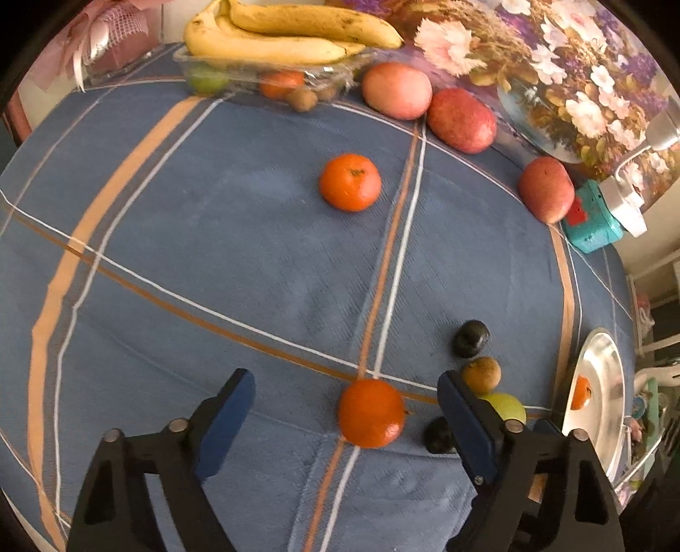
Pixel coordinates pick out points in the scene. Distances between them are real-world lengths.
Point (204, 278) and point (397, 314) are 12 cm apart.
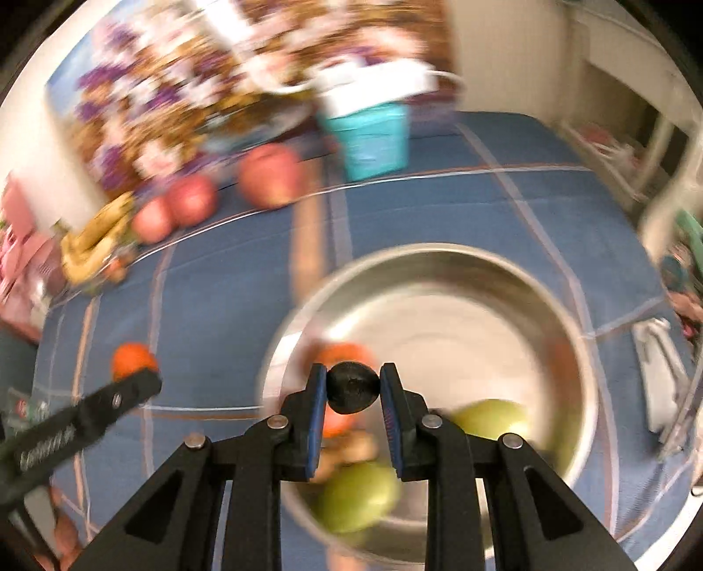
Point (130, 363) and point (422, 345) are 20 cm apart.
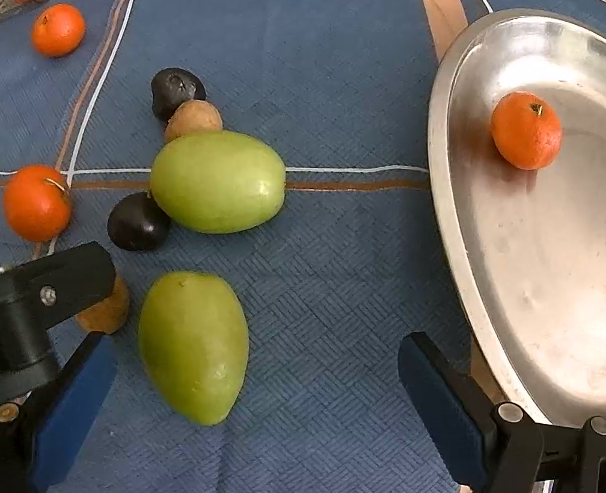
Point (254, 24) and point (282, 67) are 4 cm apart.
